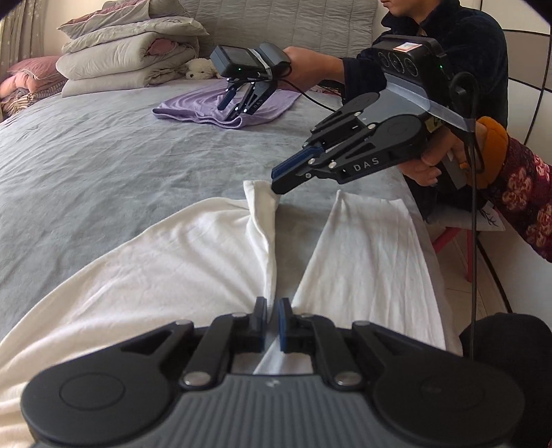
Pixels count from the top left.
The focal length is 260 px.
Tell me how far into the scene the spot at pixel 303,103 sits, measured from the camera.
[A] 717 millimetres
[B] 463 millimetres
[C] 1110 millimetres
[A]
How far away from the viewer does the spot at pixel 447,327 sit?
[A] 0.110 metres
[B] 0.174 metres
[B]
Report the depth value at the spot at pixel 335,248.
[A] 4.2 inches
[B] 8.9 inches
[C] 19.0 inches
[B]
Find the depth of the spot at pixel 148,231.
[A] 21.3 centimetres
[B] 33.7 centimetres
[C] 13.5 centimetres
[A]
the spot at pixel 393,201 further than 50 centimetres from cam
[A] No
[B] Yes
[A]
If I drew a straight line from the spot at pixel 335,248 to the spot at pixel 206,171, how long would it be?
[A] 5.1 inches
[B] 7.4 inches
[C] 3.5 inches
[B]
